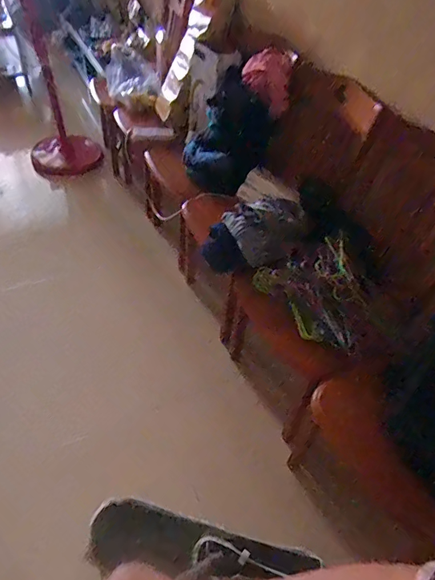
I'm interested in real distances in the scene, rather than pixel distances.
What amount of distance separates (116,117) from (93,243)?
0.775m

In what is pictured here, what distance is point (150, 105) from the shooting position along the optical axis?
2.030m

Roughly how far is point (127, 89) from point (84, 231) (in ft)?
3.072

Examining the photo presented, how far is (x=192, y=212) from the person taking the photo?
1577 millimetres

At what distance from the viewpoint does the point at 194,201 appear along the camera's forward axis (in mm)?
1569

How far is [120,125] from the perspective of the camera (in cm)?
213.8

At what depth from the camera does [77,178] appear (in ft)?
8.753

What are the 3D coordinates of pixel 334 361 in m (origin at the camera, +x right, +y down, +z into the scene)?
(0.335, 0.205, 1.194)

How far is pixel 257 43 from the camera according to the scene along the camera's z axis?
4.906ft

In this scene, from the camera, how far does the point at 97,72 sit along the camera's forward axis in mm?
2568

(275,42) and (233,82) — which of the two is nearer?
(275,42)

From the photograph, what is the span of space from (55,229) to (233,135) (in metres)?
1.485

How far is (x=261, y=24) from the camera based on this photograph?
59.47 inches

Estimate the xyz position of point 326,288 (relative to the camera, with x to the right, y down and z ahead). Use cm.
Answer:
(29.5, -0.5, 113.3)

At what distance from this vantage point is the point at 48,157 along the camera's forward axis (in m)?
2.590

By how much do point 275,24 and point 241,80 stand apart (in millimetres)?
211

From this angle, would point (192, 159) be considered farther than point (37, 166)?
No

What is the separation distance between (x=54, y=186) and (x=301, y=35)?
73.34 inches

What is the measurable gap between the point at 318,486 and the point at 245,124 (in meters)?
1.316

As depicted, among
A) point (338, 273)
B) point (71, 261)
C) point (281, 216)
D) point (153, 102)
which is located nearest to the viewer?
point (338, 273)

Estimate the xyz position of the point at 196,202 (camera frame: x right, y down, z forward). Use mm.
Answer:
(-80, -329, 1569)

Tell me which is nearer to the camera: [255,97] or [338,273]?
[338,273]

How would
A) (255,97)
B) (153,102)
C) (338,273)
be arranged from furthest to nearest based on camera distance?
(153,102)
(255,97)
(338,273)
